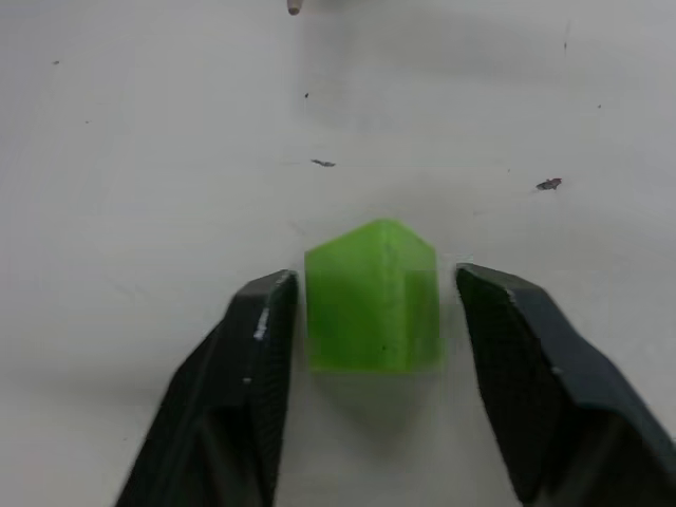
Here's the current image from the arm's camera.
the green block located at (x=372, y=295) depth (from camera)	3.4 in
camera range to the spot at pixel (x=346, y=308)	3.5 in
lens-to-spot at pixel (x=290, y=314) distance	3.7 in
